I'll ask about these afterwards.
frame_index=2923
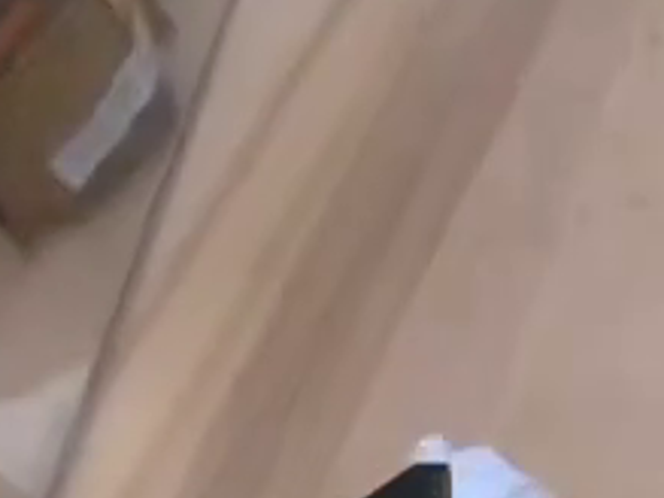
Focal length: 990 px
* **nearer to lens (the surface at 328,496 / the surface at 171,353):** The surface at 328,496.
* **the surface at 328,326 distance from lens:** 18.3 centimetres.
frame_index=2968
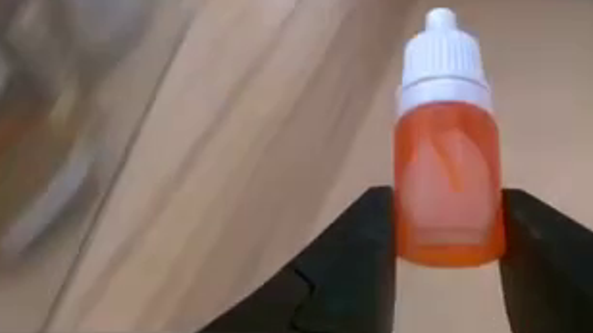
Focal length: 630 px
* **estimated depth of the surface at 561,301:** 7.2 centimetres.
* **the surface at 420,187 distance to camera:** 9.1 centimetres.
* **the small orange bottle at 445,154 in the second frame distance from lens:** 9.2 centimetres.
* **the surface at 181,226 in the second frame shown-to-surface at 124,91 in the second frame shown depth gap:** 3.8 centimetres.
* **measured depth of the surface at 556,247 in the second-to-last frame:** 17.9 centimetres.
